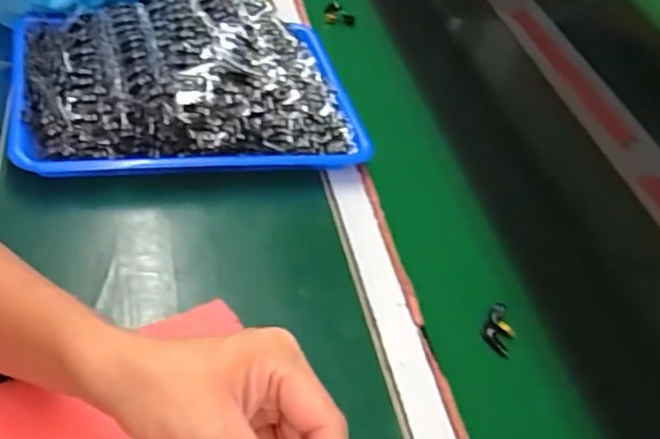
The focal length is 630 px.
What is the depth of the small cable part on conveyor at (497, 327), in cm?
52.4
